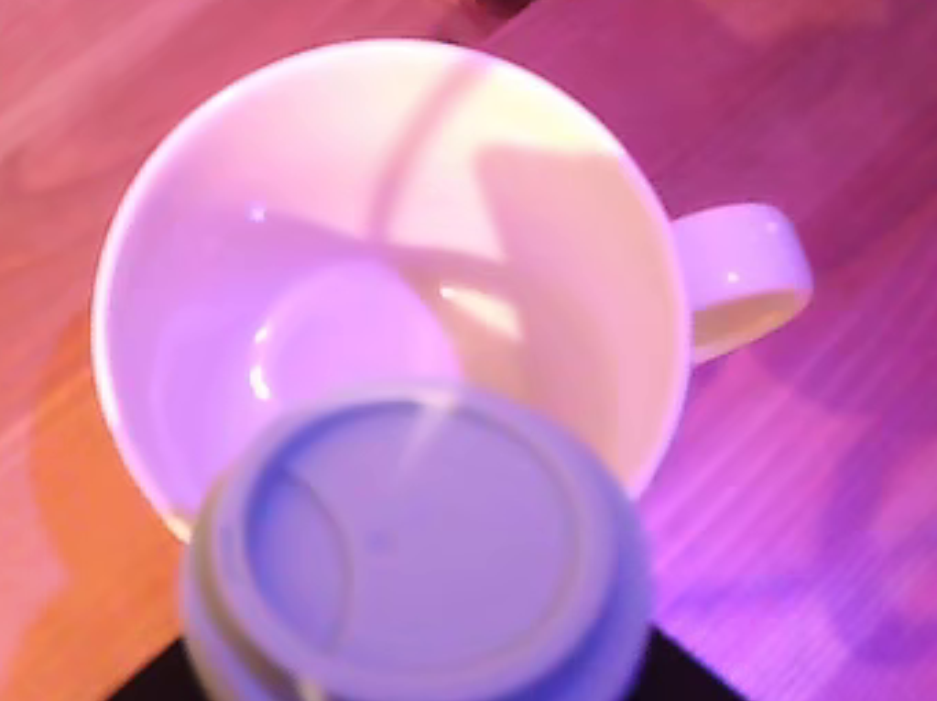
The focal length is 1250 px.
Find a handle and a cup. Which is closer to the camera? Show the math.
Handle: pixel (748, 276), depth ≈ 17.9 cm
Cup: pixel (399, 213), depth ≈ 20.3 cm
Depths: 17.9 < 20.3
Closer to the camera: handle
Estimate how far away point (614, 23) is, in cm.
26.6
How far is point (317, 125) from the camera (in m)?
0.183
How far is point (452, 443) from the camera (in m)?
0.088
